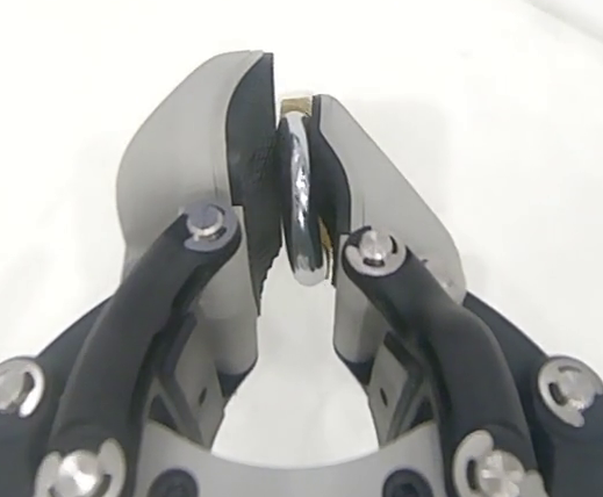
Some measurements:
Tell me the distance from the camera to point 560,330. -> 7.0 in
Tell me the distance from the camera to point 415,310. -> 3.2 in
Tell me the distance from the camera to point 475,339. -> 3.0 in
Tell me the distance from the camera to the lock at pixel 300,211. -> 4.1 in
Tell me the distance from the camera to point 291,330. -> 7.0 in
